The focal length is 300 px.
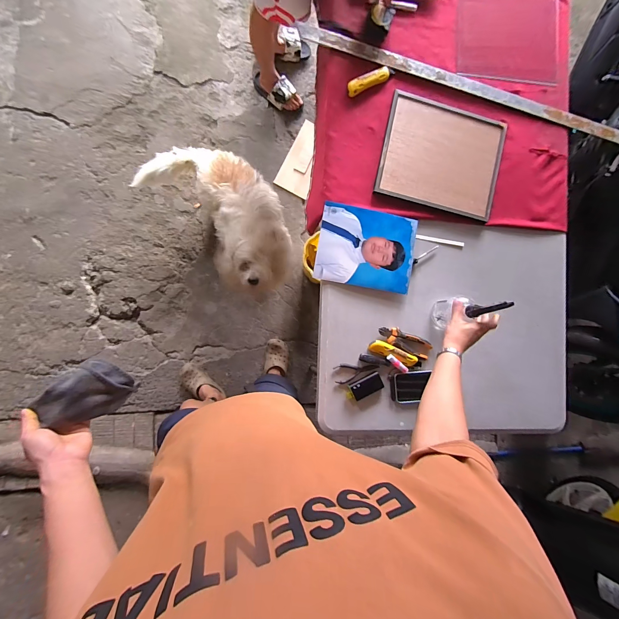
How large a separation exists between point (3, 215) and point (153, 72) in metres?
0.950

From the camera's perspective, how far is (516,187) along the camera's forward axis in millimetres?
821

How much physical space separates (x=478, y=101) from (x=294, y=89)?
3.055 feet

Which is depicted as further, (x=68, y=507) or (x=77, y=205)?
(x=77, y=205)

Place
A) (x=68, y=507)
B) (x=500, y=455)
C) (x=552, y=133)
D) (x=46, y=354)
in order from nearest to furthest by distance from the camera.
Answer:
(x=68, y=507)
(x=552, y=133)
(x=46, y=354)
(x=500, y=455)

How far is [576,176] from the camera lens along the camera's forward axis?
1318 mm

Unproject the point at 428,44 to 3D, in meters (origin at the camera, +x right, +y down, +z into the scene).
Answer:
(0.324, -0.720, 0.804)

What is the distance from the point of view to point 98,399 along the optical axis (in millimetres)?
519

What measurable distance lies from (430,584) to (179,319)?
139.0 centimetres

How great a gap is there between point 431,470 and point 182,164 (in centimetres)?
129.7

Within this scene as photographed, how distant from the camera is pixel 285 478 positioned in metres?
0.338

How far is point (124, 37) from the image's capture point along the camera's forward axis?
138.1 cm

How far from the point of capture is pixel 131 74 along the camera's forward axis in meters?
1.397

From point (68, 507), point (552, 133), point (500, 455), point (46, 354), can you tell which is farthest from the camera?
point (500, 455)

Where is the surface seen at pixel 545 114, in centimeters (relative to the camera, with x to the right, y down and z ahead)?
(66.5, -54.9, 83.3)

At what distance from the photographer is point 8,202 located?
132.6 centimetres

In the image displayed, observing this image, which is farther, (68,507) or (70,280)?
(70,280)

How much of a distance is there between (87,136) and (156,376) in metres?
1.147

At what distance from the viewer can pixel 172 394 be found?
4.603ft

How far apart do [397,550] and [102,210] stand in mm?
1660

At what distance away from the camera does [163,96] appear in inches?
55.73

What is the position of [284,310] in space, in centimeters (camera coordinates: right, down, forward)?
(-12.4, 0.3, 145.2)
